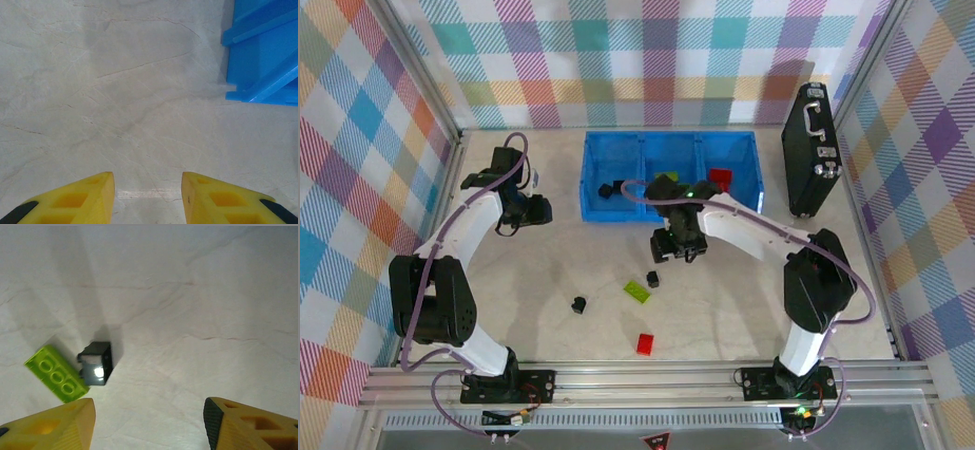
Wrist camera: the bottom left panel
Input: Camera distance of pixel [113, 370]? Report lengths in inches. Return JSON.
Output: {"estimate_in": 7.6}
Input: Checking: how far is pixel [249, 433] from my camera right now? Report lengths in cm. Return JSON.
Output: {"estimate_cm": 5.8}
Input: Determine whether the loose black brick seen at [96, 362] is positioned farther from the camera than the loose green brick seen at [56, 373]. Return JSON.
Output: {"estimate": false}
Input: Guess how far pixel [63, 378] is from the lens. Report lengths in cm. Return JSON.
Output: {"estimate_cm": 18.7}
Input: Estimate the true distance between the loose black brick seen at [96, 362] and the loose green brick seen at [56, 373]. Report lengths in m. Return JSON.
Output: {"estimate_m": 0.058}
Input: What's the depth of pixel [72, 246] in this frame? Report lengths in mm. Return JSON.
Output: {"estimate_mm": 157}
